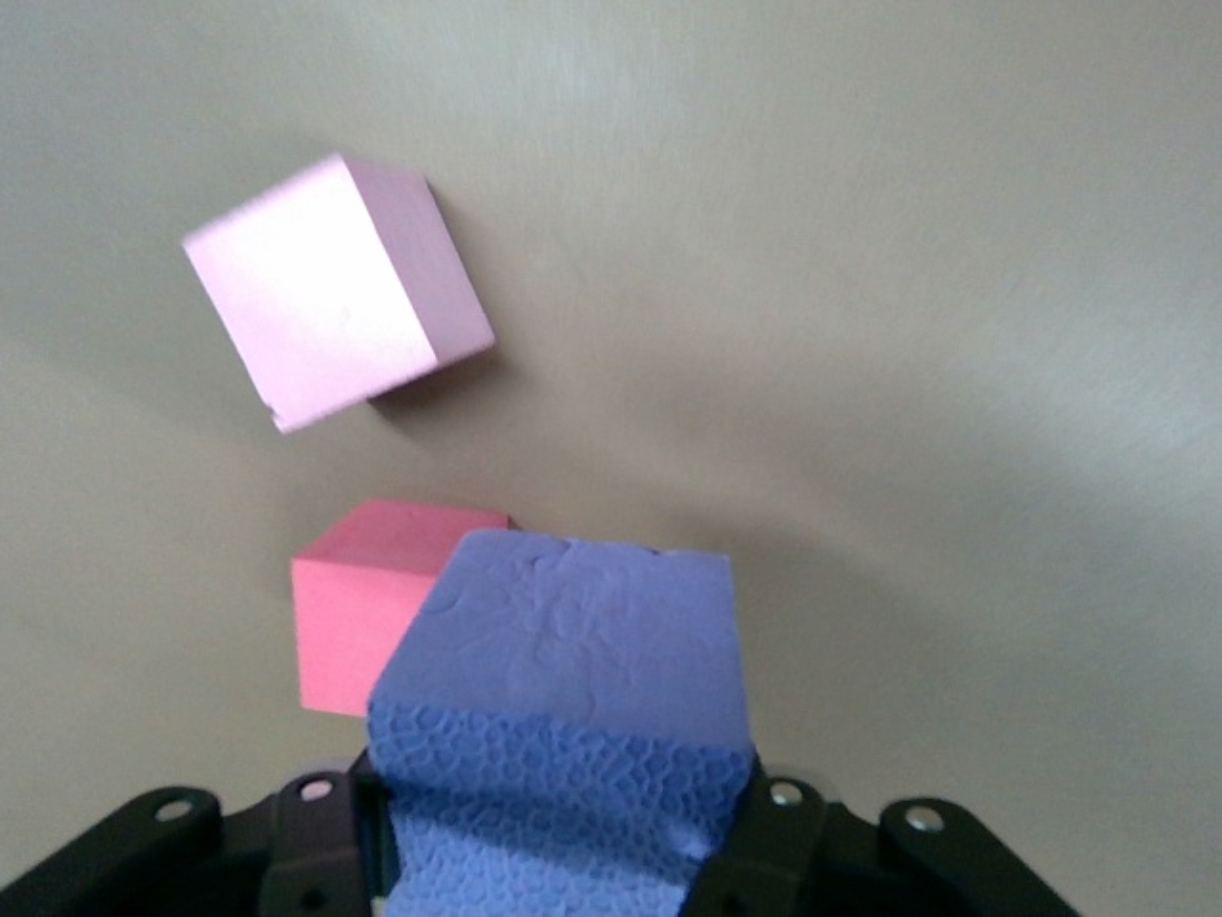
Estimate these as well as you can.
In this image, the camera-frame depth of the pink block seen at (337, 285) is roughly 21.8 centimetres.
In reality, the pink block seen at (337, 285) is 7.8 centimetres wide.
